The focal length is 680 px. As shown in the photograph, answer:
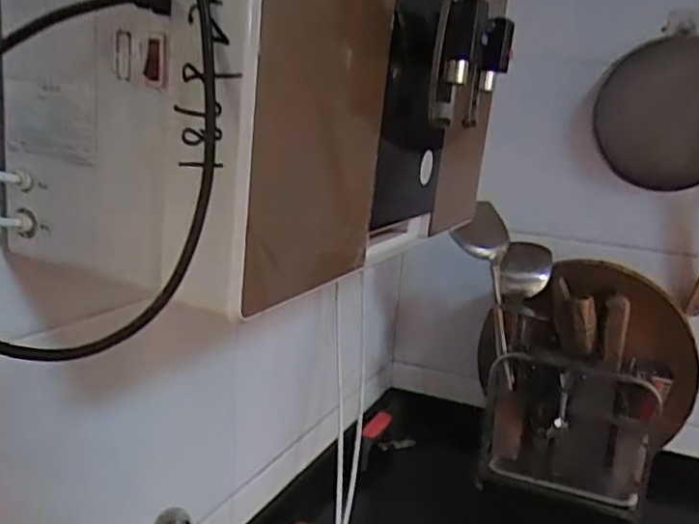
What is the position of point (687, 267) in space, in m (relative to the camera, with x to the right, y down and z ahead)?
(0.545, 0.009, 1.066)

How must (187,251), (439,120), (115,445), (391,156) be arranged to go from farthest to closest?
(115,445) > (391,156) > (439,120) > (187,251)

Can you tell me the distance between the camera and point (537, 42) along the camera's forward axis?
0.95 metres

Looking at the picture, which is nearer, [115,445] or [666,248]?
[115,445]

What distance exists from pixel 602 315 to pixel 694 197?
9.96 inches

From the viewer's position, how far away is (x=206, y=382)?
826 millimetres

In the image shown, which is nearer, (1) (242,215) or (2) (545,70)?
(1) (242,215)

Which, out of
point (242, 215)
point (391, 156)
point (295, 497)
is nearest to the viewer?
point (242, 215)

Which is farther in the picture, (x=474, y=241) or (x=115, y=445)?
(x=474, y=241)

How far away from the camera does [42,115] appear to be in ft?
1.49

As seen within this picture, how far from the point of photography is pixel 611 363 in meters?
0.98

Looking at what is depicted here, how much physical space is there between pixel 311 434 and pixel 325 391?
2.86 inches

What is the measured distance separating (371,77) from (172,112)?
0.25m

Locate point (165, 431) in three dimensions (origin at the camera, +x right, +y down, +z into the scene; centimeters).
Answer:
(-23.0, 21.3, 85.0)

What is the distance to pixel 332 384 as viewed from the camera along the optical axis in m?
1.06

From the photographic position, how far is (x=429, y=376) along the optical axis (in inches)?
53.50

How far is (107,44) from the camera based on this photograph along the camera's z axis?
426 mm

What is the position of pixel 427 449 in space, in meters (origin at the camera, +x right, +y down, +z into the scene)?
(0.142, 0.342, 1.215)

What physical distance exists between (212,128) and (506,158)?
793 mm

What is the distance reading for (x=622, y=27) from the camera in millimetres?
1078

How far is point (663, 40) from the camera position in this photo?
102.5 centimetres

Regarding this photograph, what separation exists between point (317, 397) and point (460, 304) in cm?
36.1

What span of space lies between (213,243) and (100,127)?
11.0 centimetres
